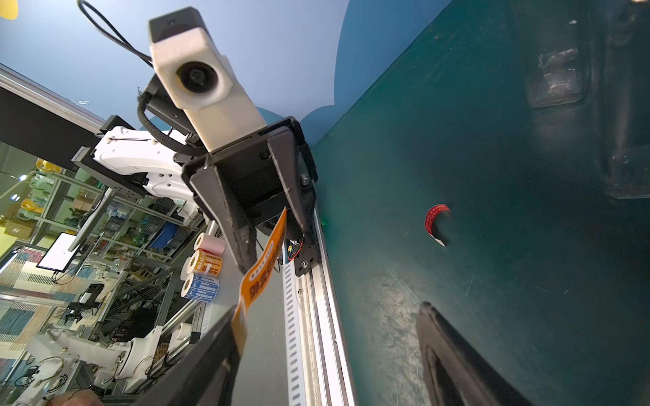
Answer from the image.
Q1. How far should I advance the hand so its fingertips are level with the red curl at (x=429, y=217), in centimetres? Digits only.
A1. 22.8

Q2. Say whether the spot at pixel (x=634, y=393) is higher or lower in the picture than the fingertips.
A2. lower

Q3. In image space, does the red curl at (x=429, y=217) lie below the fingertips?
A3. no

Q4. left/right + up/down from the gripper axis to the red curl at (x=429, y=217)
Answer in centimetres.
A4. right 15.5 / down 10.0

